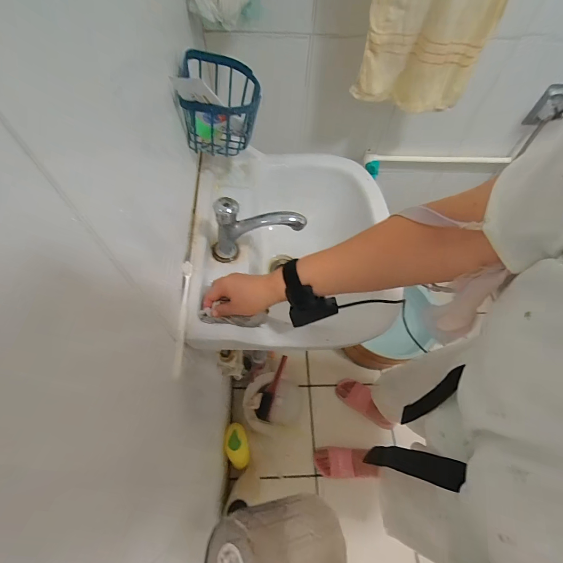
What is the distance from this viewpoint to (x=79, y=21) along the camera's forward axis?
58.4 centimetres

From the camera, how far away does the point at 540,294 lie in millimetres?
217

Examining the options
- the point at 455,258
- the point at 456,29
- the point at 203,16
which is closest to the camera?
the point at 455,258

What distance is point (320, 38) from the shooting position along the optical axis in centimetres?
73.3

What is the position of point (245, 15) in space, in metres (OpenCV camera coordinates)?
(-0.067, -0.491, 0.574)

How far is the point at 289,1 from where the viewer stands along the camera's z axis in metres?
0.64

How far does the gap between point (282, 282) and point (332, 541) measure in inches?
10.73

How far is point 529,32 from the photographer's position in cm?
74.9

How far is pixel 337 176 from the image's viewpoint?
28.10 inches

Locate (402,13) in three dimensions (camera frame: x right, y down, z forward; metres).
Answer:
(0.238, -0.527, 0.609)

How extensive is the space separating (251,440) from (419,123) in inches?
47.78

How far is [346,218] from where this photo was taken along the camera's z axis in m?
0.70

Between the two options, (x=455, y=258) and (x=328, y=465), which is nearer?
(x=455, y=258)

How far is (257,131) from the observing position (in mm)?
961

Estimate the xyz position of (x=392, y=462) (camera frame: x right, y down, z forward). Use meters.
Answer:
(0.164, 0.267, 0.457)

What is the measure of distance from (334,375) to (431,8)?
1139 mm

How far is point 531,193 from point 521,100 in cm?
95.4

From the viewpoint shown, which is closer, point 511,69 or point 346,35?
point 346,35

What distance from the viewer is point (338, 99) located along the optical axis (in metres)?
0.90

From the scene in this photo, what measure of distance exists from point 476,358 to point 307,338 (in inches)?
10.38

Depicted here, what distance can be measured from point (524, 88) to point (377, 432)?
47.21 inches

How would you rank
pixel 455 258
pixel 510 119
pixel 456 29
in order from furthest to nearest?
pixel 510 119
pixel 456 29
pixel 455 258

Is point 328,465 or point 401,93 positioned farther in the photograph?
point 328,465
